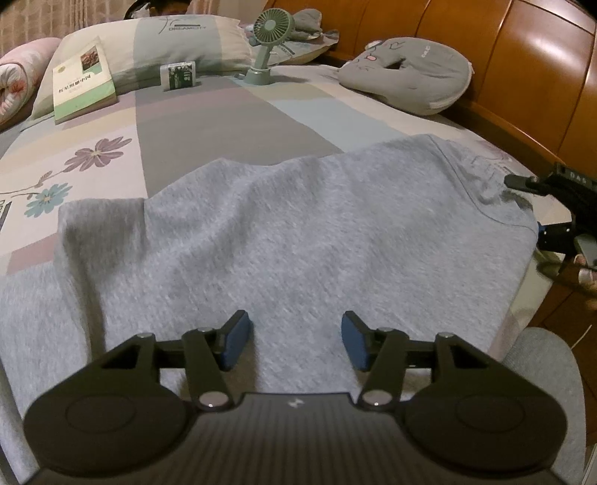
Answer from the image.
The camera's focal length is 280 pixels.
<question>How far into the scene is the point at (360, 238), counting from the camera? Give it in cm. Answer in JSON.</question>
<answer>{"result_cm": 20.5}</answer>
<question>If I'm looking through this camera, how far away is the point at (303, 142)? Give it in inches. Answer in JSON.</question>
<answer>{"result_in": 14.0}</answer>
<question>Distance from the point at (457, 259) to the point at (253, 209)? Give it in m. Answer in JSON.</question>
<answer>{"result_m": 0.175}</answer>
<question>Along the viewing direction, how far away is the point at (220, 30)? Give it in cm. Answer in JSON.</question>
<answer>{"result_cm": 59.3}</answer>
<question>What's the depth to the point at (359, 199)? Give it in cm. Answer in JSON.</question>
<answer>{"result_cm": 23.6}</answer>
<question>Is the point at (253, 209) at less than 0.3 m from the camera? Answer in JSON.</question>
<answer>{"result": true}</answer>
